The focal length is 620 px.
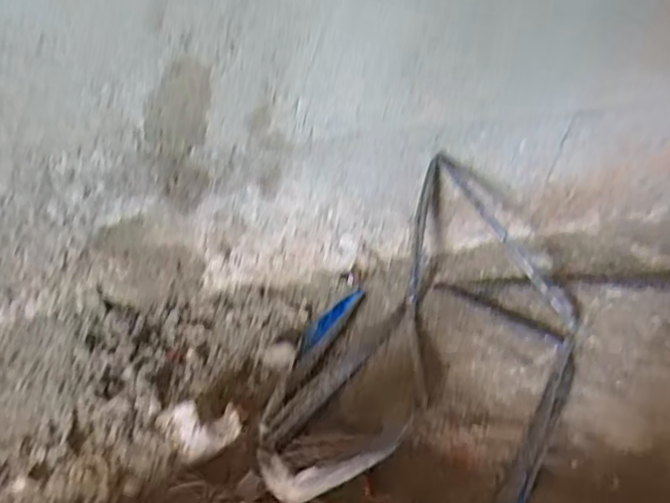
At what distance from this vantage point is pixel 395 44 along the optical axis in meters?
0.705

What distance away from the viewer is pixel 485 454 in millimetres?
553

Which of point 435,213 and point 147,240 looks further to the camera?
point 435,213

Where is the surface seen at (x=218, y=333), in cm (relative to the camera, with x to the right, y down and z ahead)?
(-13.1, 9.2, 70.6)

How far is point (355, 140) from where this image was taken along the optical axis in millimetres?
708

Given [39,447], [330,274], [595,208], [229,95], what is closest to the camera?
[39,447]

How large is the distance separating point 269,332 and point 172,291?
130 millimetres

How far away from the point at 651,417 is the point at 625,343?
0.119 m

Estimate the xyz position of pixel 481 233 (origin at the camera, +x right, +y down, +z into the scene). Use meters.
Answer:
(0.202, -0.025, 0.841)

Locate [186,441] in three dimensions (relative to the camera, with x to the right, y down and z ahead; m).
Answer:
(-0.130, 0.167, 0.551)

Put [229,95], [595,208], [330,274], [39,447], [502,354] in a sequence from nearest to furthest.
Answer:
[39,447] → [229,95] → [502,354] → [330,274] → [595,208]

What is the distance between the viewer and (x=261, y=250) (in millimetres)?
758

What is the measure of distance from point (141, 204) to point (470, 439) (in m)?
0.418

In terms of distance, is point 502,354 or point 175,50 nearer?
point 175,50

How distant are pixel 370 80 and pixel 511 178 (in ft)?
0.901

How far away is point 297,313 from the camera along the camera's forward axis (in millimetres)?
728

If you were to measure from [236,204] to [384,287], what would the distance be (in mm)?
214

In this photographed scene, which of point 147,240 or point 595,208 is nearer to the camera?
point 147,240

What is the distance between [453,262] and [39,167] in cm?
51.2

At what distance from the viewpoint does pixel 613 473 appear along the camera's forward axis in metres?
0.545

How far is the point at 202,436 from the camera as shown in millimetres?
552

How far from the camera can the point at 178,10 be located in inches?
22.53

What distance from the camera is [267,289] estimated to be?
0.773 m
